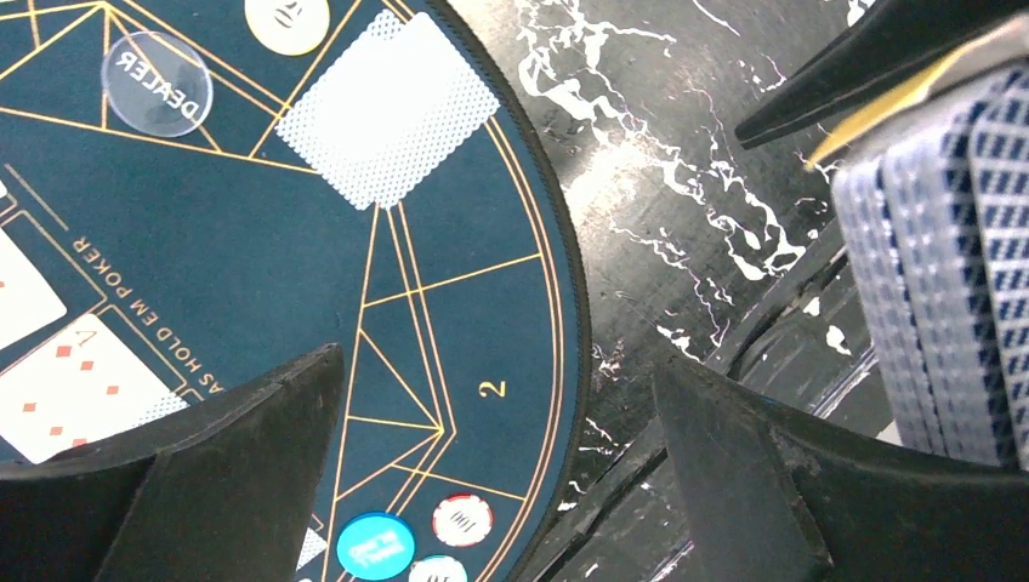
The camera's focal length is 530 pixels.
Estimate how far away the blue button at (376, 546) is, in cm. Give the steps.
Real span ≈ 5.0 cm
Opposite edges: (336, 546), (414, 546)
Apparent span = 414 - 336 = 78 px
Depth = focal length · real span / apparent span = 530 · 5.0 / 78 = 34.0 cm
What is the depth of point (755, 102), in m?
0.31
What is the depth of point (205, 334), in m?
0.30
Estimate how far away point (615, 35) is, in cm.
29.3
